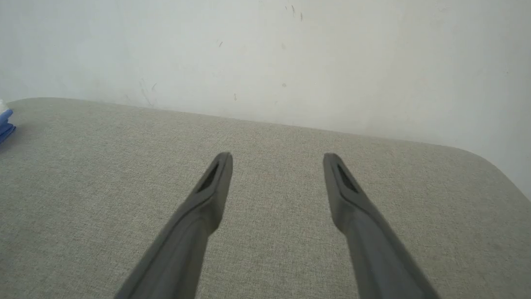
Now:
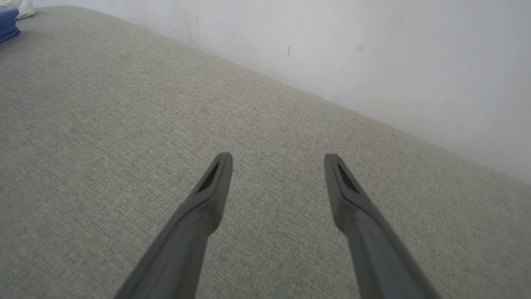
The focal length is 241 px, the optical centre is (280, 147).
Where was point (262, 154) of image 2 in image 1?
[248, 160]
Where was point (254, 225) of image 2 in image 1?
[260, 192]
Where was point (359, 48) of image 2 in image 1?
[283, 85]
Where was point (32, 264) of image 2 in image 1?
[151, 242]
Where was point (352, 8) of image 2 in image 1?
[272, 62]
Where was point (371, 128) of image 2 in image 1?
[305, 132]
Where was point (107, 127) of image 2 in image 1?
[145, 170]
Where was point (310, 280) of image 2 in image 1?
[297, 204]
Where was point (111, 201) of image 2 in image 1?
[176, 203]
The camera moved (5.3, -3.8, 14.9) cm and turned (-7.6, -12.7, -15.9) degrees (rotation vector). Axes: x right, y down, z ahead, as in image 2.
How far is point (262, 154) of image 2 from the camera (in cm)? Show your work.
Same point in image 1: (248, 160)
Lens distortion: small
With the camera's turn undone = (248, 160) rotated by (7.6, 12.7, 15.9) degrees = (303, 126)
Parallax in x = 303 - 262 = 41 px
Pixels from centre = 303 - 280 = 23 px
Depth = (focal length · move right - pixels from centre · move ahead) / parallax = (241 · 5.3 - 23 · 14.9) / 41 = (1277.3 - 342.7) / 41 = 934.6 / 41 = 22.8 cm
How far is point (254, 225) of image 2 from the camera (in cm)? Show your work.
Same point in image 1: (260, 192)
Lens distortion: small
With the camera's turn undone = (260, 192) rotated by (7.6, 12.7, 15.9) degrees = (306, 160)
Parallax in y = 160 - 225 = -65 px
Pixels from centre = 160 - 147 = 13 px
Depth = (focal length · move down - pixels from centre · move ahead) / parallax = (241 · (-3.8) - 13 · 14.9) / (-65) = (-915.8 - 193.7) / (-65) = -1109.5 / (-65) = 17.1 cm
